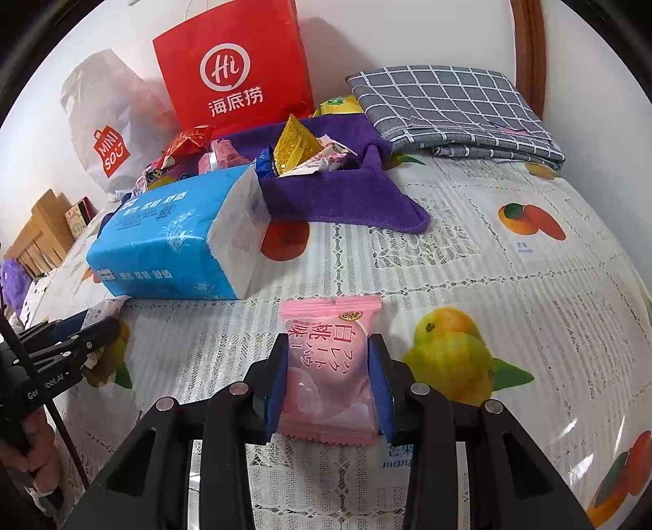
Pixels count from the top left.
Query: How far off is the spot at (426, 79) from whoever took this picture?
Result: around 30.7 cm
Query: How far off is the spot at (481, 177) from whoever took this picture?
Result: around 23.0 cm
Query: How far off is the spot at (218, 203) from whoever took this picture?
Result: around 13.5 cm
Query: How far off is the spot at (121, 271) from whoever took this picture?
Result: around 14.6 cm
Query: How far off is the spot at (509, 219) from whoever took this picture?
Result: around 17.7 cm
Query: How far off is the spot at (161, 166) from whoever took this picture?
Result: around 21.8 cm
